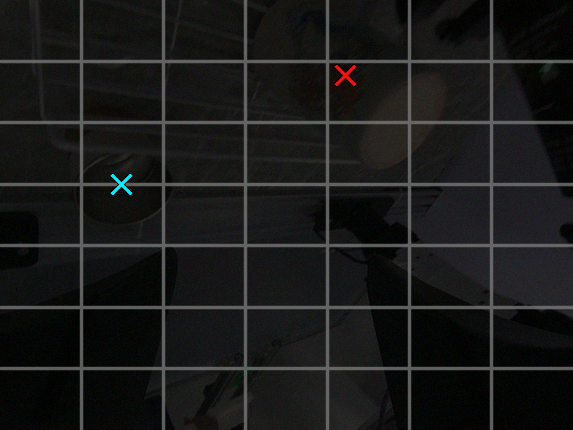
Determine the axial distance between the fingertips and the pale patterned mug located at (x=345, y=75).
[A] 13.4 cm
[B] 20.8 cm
A

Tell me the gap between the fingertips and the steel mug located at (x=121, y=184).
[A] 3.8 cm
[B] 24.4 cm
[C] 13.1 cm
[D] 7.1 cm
B

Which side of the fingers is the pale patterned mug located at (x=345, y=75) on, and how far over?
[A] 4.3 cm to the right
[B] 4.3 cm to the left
A

